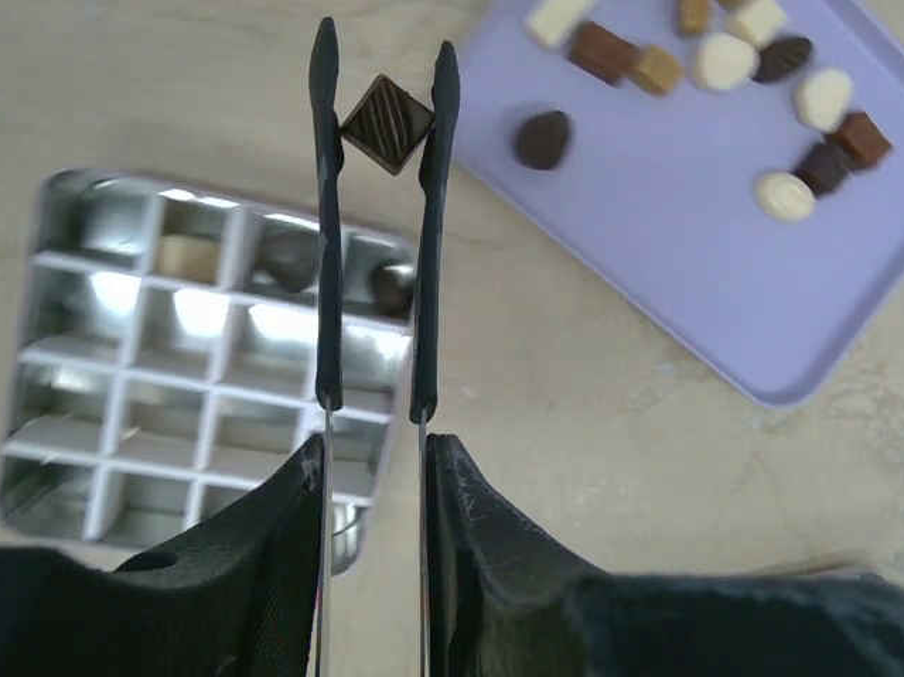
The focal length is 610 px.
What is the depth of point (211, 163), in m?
0.329
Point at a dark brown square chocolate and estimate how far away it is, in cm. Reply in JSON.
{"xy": [389, 122], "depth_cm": 15.6}
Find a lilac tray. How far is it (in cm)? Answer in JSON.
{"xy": [764, 291], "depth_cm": 38.6}
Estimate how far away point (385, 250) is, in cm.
33.0
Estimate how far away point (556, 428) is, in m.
0.383
